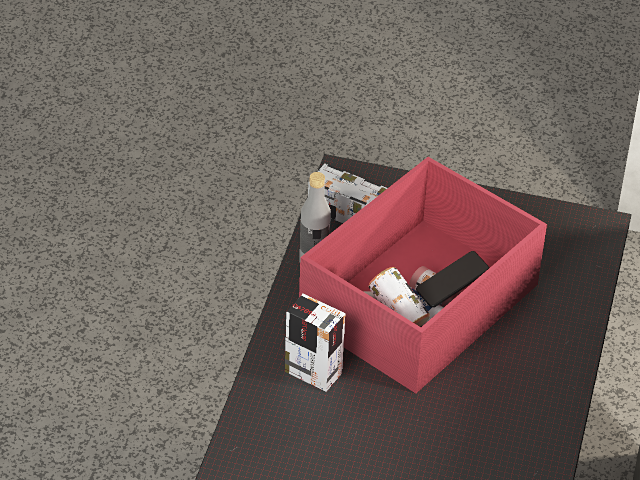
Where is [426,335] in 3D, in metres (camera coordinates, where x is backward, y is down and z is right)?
(-3.752, 0.180, 0.200)

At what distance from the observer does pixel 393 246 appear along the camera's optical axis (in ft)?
13.568

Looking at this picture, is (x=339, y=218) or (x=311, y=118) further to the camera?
(x=311, y=118)

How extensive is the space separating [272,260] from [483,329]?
1.313 m

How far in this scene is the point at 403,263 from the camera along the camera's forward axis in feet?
13.452

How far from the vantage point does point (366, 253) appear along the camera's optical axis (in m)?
4.060

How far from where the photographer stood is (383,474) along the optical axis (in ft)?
12.135

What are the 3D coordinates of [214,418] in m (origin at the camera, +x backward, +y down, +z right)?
(-4.789, 0.428, -0.253)

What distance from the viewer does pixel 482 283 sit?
3.843 metres

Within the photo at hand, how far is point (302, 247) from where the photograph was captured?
4053mm

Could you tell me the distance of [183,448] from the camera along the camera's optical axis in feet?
15.482

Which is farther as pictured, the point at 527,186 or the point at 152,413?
the point at 527,186

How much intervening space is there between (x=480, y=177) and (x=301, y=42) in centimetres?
75.7

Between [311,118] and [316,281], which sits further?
[311,118]

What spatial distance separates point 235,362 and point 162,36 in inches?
51.81

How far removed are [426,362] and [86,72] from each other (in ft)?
7.265

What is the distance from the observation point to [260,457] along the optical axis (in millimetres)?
3719
